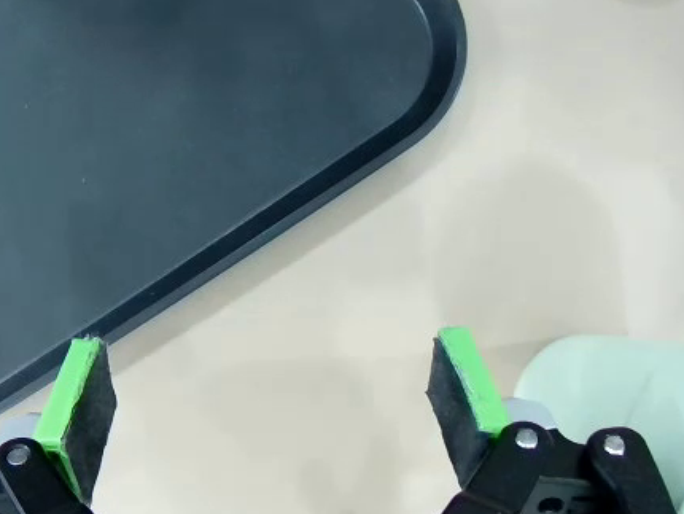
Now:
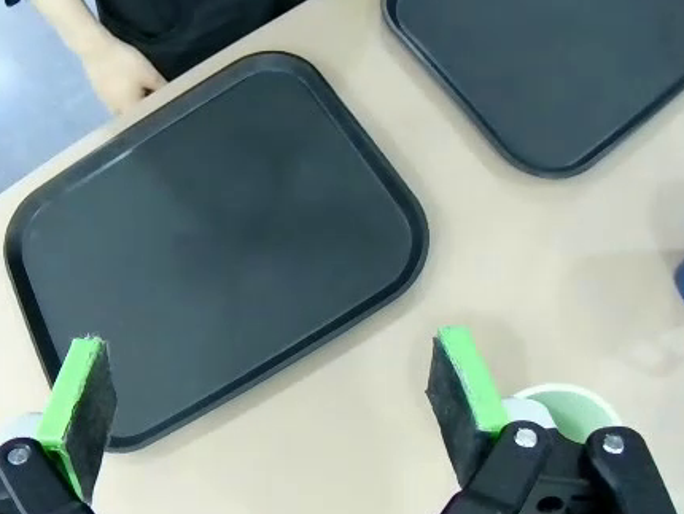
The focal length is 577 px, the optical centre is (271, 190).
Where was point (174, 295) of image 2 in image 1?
[28, 153]
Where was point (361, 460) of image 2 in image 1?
[358, 428]
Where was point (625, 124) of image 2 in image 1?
out of view
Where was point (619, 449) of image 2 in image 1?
on the gripper
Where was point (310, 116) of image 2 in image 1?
out of view
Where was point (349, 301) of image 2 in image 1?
[327, 150]
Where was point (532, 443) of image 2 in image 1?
on the gripper
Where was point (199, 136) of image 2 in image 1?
out of view
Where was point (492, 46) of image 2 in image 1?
out of view
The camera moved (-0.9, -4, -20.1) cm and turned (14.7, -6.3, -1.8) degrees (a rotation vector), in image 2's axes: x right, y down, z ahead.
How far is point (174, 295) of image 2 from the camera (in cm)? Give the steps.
Same point in image 1: (28, 153)
Lens distortion: too large to triangulate
Depth by eye ~ 48.2 cm
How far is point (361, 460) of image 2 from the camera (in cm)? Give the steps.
Same point in image 1: (358, 428)
Lens distortion: too large to triangulate
Depth by eye ~ 40.4 cm
